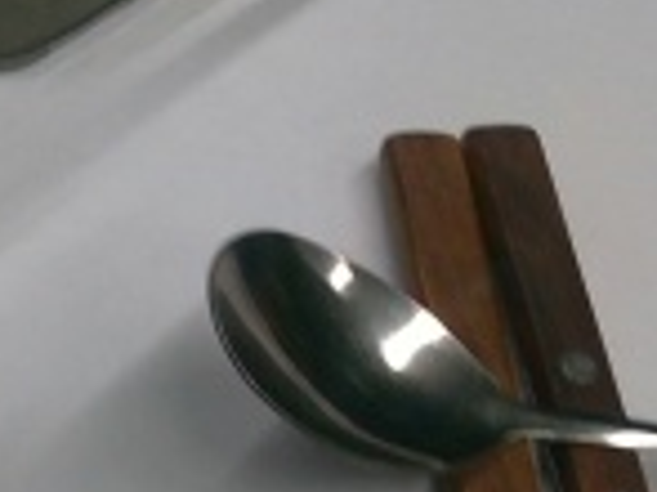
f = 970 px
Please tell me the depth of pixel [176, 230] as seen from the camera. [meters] 0.185 m
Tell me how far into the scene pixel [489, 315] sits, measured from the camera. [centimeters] 16.5 cm
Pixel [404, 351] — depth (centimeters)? 14.3 cm
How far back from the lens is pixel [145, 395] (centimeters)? 15.9 cm
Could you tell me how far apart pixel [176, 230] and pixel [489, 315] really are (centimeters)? 6.1 cm
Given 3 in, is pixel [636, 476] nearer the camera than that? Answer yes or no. No
